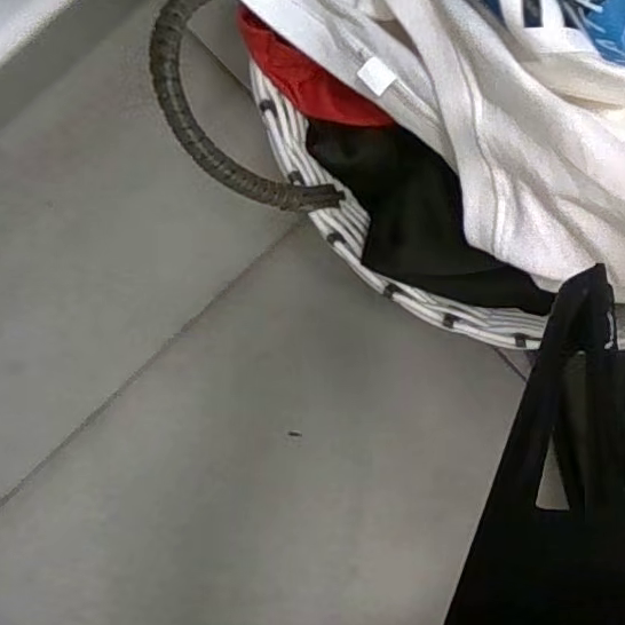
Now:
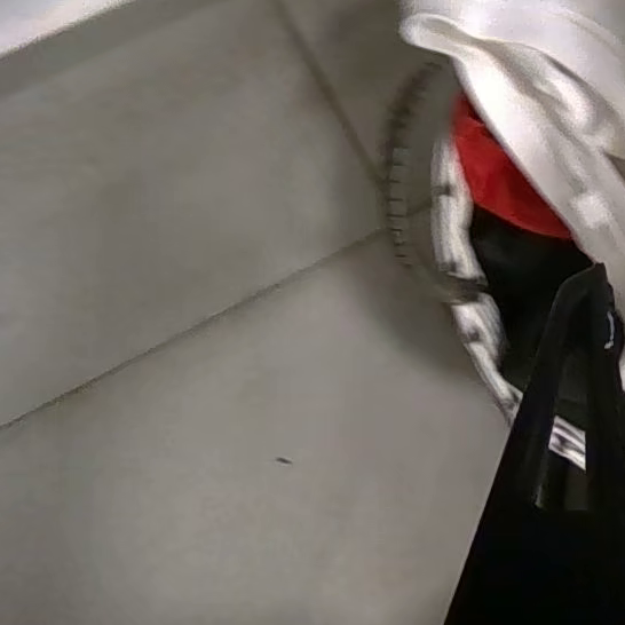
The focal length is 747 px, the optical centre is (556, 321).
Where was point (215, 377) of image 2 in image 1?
[212, 371]
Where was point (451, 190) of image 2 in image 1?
[270, 105]
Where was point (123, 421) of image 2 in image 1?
[143, 431]
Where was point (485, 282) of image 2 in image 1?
[343, 188]
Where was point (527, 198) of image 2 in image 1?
[343, 94]
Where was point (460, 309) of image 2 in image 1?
[314, 215]
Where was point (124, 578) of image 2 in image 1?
[186, 571]
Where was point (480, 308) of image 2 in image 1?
[336, 212]
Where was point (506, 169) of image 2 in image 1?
[316, 72]
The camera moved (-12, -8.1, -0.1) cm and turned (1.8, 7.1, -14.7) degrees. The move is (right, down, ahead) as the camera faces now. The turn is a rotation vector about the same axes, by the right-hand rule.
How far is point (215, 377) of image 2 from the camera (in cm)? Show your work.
Match in image 1: (212, 371)
Lens distortion: small
Without the rotation = (212, 371) rotated by (-1.8, -7.1, 14.7) degrees = (88, 291)
Shift in x = 88 - 215 = -127 px
Pixels from centre = 88 - 556 = -468 px
Depth = (focal length · move right - pixels from centre · move ahead) / shift = (747 · (-12) - (-468) · (-0.1)) / (-127) = (-8964 - 46.8) / (-127) = -9010.8 / (-127) = 71.0 cm
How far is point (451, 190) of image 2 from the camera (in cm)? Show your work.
Match in image 1: (270, 105)
Lens distortion: small
Without the rotation = (270, 105) rotated by (-1.8, -7.1, 14.7) degrees = (228, 39)
Shift in x = 228 - 451 = -223 px
Pixels from centre = 228 - 556 = -328 px
Depth = (focal length · move right - pixels from centre · move ahead) / shift = (747 · (-12) - (-328) · (-0.1)) / (-223) = (-8964 - 32.8) / (-223) = -8996.8 / (-223) = 40.3 cm
